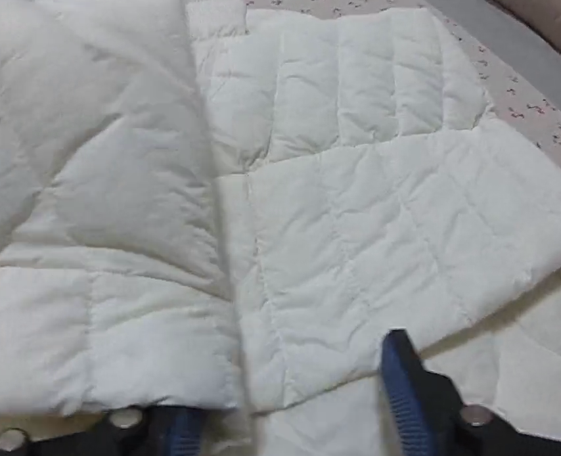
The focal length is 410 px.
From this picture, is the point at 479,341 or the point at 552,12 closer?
the point at 479,341

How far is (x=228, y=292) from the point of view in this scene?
0.134 m

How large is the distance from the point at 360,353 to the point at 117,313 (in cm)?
7.8

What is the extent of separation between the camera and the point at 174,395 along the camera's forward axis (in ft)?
0.293

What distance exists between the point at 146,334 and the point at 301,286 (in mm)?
61

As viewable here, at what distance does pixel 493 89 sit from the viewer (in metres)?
0.293

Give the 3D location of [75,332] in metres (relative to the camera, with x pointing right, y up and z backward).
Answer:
(-0.055, -0.028, -0.096)

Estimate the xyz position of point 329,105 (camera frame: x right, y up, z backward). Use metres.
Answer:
(0.023, 0.057, -0.182)

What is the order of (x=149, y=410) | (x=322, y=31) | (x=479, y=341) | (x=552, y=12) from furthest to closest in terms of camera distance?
(x=552, y=12) → (x=322, y=31) → (x=479, y=341) → (x=149, y=410)

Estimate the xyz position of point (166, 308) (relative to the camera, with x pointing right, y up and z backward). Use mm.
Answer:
(-32, -22, -108)

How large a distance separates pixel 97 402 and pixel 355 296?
0.093 meters

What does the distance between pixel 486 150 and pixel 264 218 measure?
0.126 metres

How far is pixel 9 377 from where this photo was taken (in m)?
0.085

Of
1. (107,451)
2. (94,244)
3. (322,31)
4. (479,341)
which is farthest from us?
(322,31)

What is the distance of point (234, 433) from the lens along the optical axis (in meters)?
0.107

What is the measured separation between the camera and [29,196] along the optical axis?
0.340ft

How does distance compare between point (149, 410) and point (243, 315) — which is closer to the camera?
point (149, 410)

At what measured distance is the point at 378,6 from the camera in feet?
1.203

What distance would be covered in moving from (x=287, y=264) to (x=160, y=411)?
0.245 feet

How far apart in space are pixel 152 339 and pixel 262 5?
335 mm

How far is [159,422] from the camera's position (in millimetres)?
82

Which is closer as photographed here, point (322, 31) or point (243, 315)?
point (243, 315)

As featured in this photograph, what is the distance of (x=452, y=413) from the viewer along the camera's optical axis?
7.6cm
